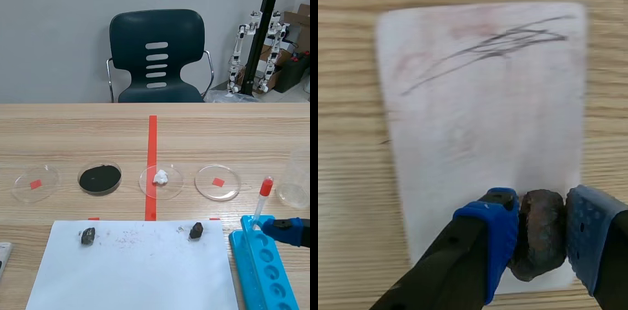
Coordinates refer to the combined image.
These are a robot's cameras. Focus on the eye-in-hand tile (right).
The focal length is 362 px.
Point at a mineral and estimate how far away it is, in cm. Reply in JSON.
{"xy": [536, 243], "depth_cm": 13.0}
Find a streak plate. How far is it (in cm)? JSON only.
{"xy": [489, 131], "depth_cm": 10.7}
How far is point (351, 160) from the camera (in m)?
0.121
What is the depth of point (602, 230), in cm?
11.0
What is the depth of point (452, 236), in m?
0.104
